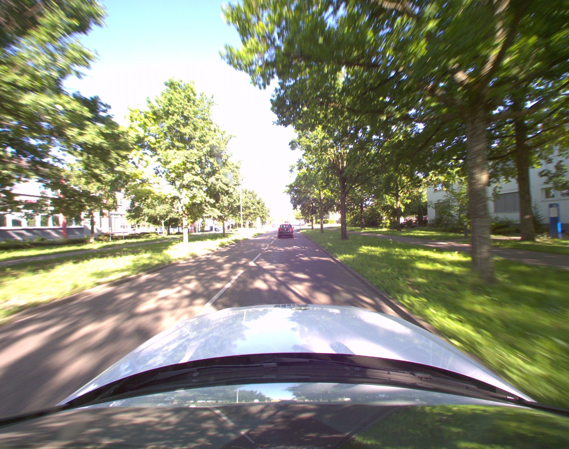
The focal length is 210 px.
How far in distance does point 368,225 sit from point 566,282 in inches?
1615

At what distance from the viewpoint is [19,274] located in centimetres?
729

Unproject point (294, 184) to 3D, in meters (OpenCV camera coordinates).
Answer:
(0.73, -4.70, 26.38)

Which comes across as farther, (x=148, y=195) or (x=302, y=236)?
(x=302, y=236)

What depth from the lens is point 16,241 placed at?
19132 mm

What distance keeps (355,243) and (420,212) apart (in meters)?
21.9

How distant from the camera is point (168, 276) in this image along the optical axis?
6962mm

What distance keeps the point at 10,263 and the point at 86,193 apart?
5383 millimetres

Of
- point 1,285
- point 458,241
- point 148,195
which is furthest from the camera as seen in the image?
point 148,195

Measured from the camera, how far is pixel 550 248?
8262 mm

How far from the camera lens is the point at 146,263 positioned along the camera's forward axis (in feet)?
28.5

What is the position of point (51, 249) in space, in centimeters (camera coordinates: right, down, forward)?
(-1794, 194, 1610)

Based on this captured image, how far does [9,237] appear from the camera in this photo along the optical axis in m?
16.9

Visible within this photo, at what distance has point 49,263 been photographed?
983cm

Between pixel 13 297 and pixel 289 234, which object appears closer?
pixel 13 297

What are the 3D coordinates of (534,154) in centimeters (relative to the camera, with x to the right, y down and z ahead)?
(1662, -461, 1439)

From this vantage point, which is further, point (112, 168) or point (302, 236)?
point (302, 236)

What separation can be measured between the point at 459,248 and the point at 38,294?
14.7 metres

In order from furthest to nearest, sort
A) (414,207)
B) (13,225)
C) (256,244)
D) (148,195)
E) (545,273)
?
(414,207) → (13,225) → (256,244) → (148,195) → (545,273)

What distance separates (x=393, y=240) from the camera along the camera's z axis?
14408mm

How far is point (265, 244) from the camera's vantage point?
1622 centimetres

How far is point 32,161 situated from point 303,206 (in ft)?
102

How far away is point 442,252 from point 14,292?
1319cm
